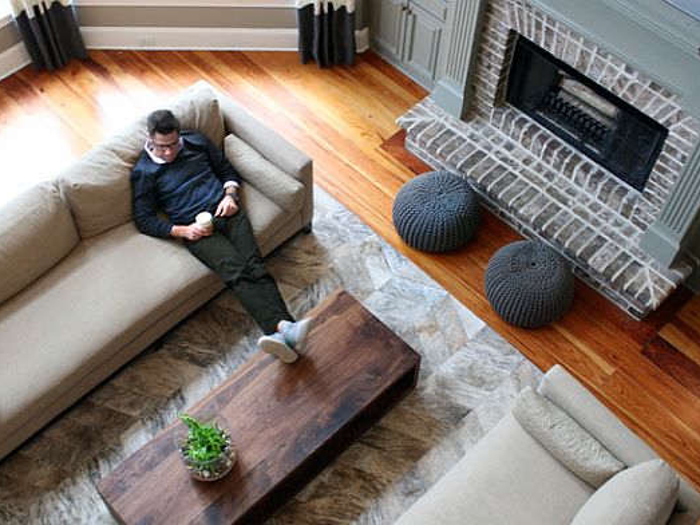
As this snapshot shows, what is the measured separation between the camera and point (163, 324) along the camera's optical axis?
3947 mm

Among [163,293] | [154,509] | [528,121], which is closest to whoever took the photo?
[154,509]

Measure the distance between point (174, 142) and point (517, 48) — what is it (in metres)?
1.82

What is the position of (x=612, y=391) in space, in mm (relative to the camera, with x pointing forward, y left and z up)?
(4033, -1233, -607)

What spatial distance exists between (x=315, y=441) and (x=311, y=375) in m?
0.30

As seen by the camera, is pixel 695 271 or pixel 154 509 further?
pixel 695 271

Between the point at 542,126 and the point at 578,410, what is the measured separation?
1854 millimetres

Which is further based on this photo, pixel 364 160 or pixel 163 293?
pixel 364 160

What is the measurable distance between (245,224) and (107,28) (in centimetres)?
197

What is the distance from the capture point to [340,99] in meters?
5.11

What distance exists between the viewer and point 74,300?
3801mm

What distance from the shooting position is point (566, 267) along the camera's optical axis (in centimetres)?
416

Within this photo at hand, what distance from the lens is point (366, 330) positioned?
3.76 metres

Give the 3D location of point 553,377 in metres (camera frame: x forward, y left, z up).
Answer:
(3.33, -0.79, -0.45)

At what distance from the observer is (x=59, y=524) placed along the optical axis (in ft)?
11.7

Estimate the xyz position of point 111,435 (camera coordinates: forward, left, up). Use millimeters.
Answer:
(3814, 1071, -779)

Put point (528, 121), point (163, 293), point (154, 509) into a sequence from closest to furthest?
point (154, 509) → point (163, 293) → point (528, 121)

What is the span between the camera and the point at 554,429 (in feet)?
10.6

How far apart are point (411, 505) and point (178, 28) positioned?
3.25 m

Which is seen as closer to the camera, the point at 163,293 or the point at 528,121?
the point at 163,293

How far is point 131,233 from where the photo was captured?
402cm

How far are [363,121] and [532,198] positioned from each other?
45.0 inches

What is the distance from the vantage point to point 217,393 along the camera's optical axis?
3.57m
